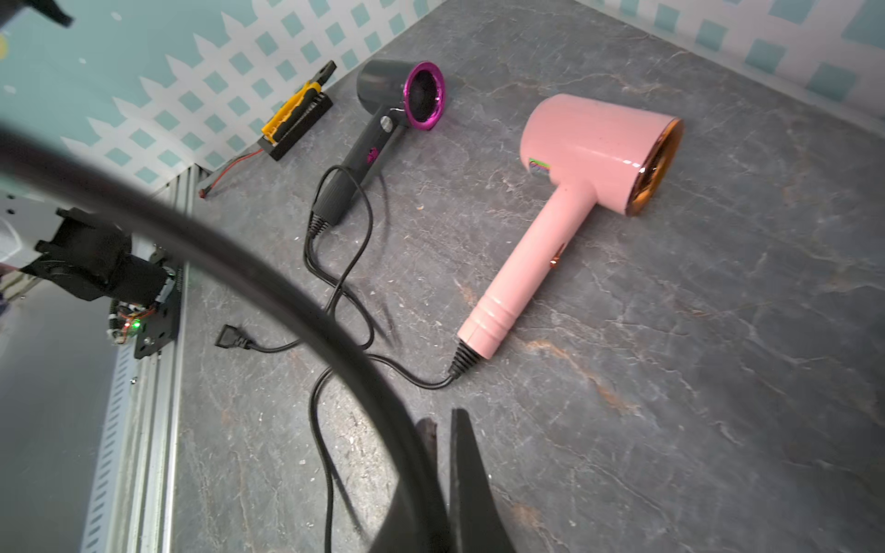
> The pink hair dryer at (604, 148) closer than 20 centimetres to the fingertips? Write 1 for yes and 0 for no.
0
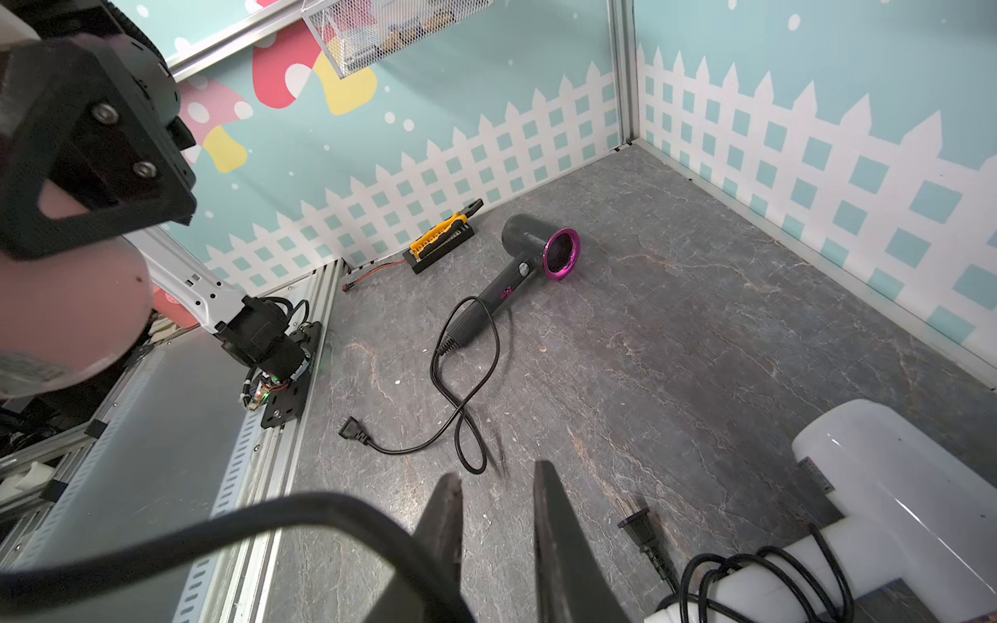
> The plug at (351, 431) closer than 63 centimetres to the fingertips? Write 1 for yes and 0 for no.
1
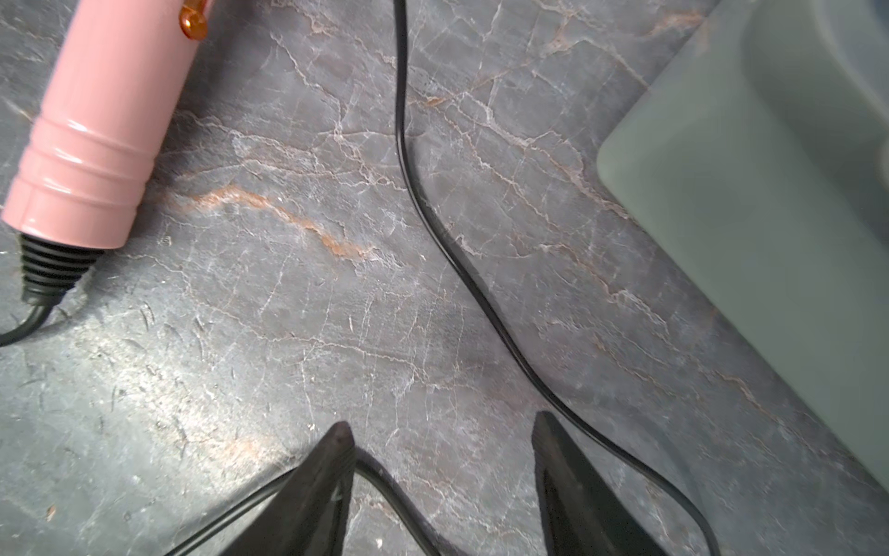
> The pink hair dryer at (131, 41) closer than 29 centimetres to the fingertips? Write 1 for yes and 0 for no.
1
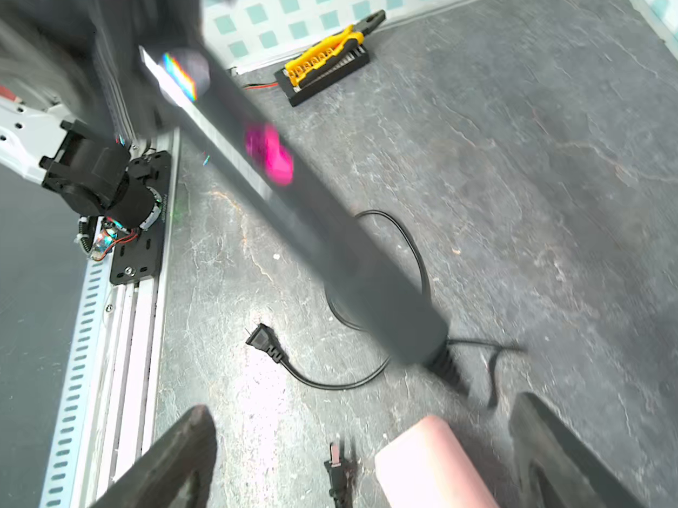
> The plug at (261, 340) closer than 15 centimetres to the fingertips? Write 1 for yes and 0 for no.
0
